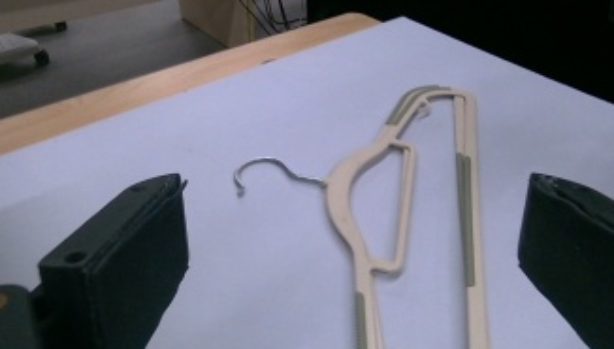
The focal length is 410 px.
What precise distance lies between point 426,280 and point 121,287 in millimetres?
264

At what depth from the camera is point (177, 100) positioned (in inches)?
17.77

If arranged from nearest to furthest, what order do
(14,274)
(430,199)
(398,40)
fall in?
(14,274) → (430,199) → (398,40)

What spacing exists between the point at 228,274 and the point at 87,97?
1.066ft

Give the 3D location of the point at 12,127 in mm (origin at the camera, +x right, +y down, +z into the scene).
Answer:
(-314, -50, 435)

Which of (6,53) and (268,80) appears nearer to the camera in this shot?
(268,80)

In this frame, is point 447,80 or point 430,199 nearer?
point 430,199

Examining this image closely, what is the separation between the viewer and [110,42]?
6.039ft

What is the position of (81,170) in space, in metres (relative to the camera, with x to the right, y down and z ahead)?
(-0.199, -0.003, 0.362)

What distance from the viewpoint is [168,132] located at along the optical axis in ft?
1.342

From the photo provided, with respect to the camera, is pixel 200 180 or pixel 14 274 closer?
pixel 14 274

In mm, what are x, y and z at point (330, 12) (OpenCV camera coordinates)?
(88, -606, 1521)

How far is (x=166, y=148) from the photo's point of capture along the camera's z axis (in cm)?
39.1

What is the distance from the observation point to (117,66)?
1685 millimetres

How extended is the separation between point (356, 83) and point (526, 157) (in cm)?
20.6

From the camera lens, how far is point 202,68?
0.545 m

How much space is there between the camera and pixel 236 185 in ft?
1.176

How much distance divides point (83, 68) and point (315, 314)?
68.70 inches

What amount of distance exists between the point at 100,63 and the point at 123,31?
1.038ft

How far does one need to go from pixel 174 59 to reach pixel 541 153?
1637mm

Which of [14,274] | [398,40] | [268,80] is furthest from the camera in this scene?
[398,40]

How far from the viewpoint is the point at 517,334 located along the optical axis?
0.266 metres

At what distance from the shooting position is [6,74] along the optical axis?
63.01 inches
